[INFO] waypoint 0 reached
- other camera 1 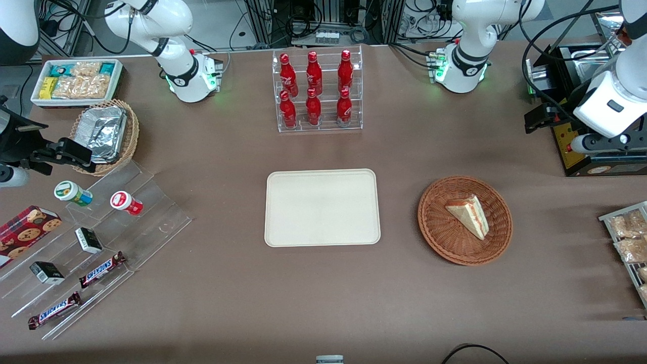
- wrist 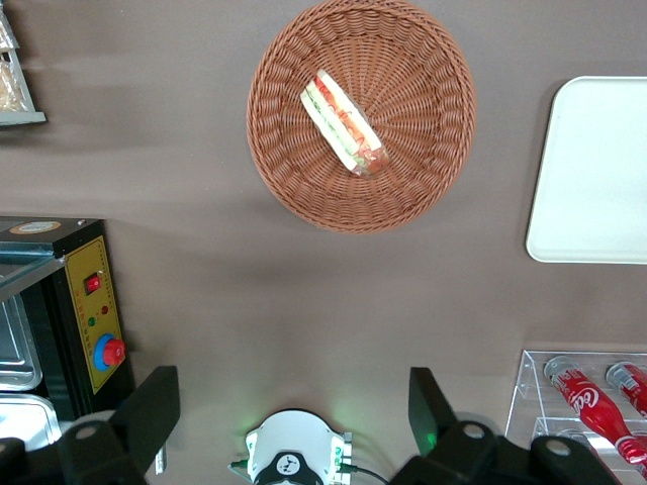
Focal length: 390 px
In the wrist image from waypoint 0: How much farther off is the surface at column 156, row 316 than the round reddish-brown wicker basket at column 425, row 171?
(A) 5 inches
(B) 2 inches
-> A
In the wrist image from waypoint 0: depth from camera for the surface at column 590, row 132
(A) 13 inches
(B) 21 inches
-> B
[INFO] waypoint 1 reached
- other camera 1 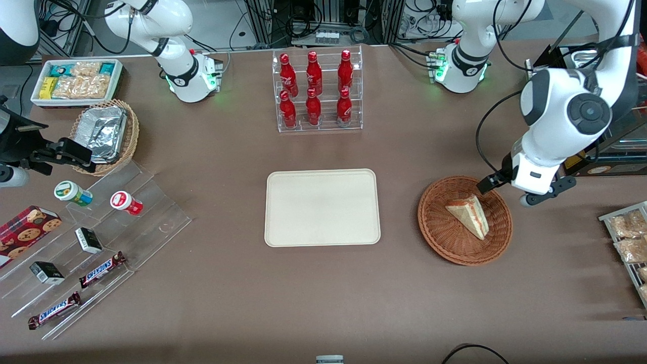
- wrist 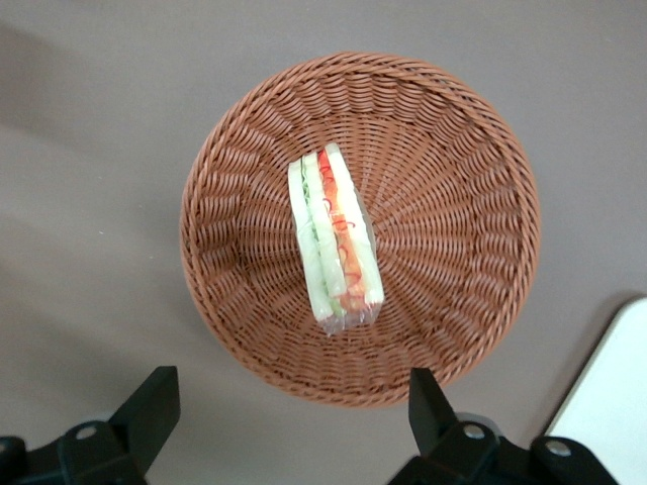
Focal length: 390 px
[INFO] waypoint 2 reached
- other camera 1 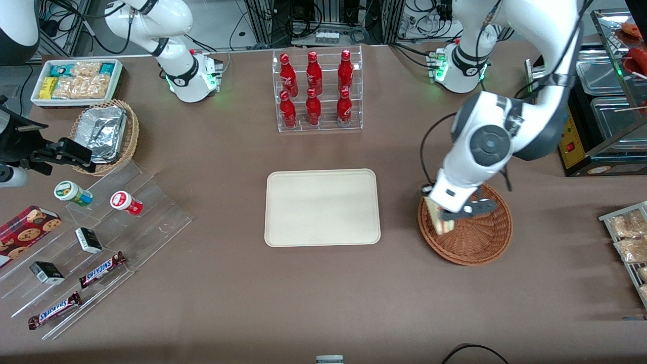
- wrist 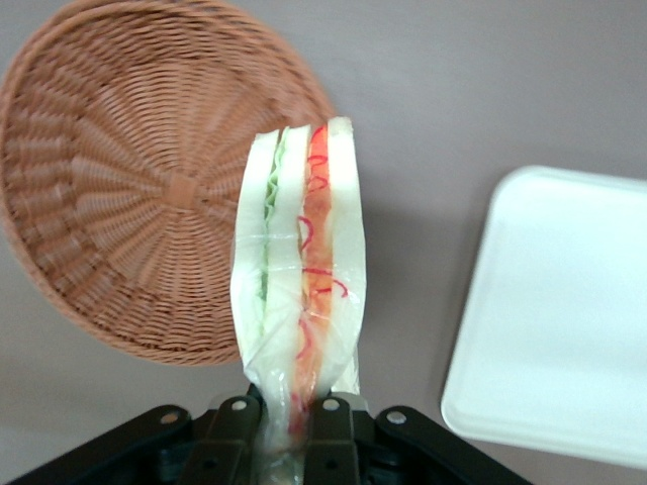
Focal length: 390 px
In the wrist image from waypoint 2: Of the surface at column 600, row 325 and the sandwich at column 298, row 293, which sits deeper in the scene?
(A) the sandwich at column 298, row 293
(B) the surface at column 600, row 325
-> B
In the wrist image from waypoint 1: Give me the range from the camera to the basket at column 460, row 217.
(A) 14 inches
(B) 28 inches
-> A
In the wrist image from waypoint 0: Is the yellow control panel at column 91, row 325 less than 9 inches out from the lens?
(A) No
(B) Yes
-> A
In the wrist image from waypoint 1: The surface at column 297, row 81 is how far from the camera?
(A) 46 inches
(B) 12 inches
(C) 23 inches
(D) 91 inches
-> B
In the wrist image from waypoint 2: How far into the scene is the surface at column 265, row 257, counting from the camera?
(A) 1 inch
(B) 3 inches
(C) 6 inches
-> C
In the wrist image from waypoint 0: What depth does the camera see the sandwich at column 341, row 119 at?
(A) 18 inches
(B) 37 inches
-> A
